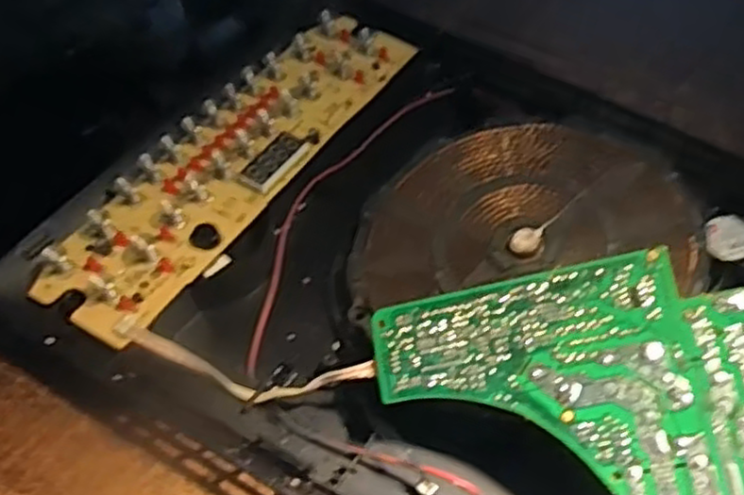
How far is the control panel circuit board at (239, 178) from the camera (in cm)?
41.3
